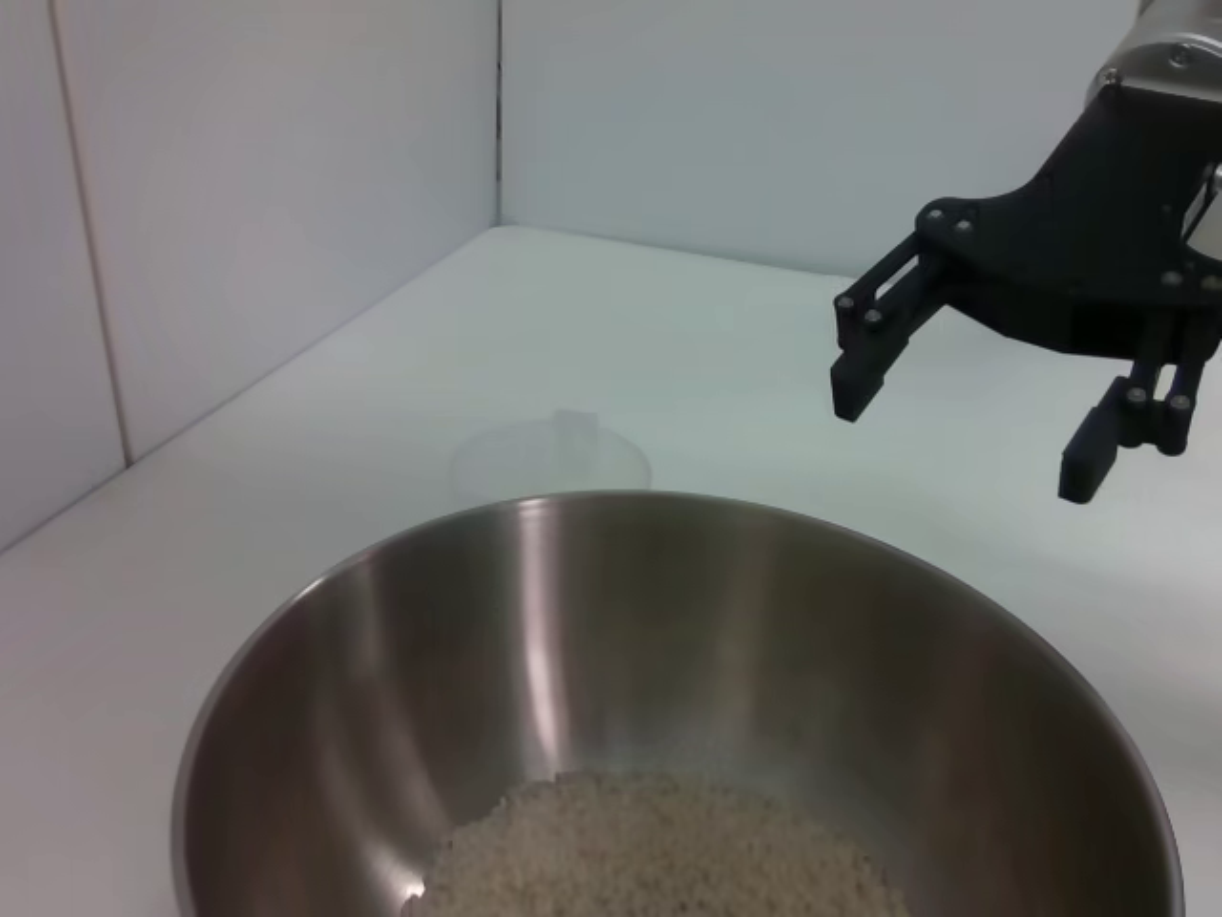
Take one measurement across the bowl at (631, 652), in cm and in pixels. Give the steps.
Real size ~ 22.3 cm
Opposite edges: (203, 704), (1104, 704)
Apparent size = 1104 - 203 = 901 px
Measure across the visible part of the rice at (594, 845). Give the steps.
Real size ~ 12.3 cm
Opposite edges: (445, 845), (854, 845)
Apparent size = 854 - 445 = 409 px
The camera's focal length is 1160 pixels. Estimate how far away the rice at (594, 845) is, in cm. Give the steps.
Depth = focal length * real size / apparent size = 1160 * 12.3 / 409 = 34.9 cm
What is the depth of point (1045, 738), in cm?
31.1
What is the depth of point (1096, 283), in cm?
32.4
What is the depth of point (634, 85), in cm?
78.8
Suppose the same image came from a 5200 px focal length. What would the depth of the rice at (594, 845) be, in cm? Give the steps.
Depth = focal length * real size / apparent size = 5200 * 12.3 / 409 = 156.4 cm
